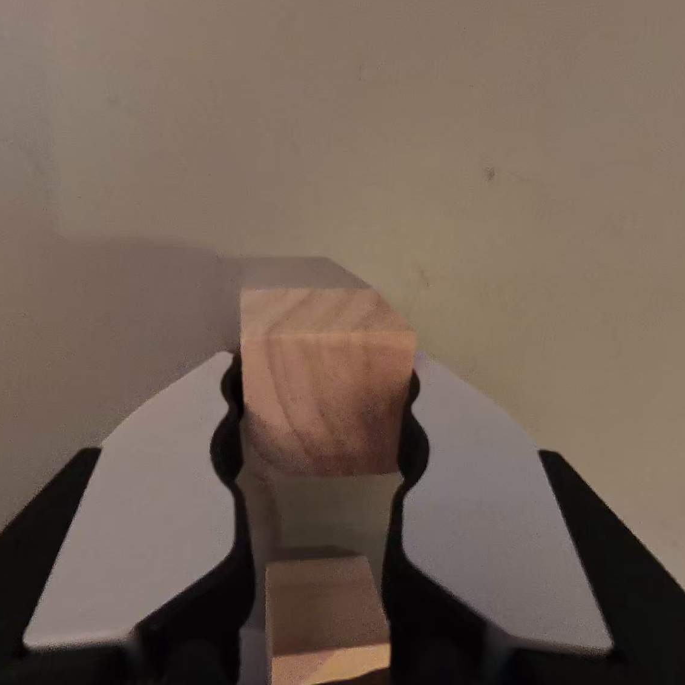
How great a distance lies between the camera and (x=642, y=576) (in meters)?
0.068

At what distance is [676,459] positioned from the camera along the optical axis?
7.67 inches

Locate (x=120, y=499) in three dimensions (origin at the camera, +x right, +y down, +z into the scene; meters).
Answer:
(-0.037, 0.026, 0.077)

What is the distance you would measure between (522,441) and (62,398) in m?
0.125

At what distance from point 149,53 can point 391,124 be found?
0.194 ft

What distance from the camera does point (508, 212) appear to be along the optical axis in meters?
0.146

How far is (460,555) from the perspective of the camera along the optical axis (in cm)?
7.0

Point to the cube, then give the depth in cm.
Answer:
[320,410], 11.3 cm

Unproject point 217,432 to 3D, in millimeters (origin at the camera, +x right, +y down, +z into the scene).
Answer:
(-25, 18, 94)

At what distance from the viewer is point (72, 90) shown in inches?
4.55

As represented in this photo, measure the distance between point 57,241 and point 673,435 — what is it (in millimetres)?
218

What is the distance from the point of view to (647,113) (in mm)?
144

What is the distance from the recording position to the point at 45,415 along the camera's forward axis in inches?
5.50

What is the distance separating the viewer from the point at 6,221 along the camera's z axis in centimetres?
12.1
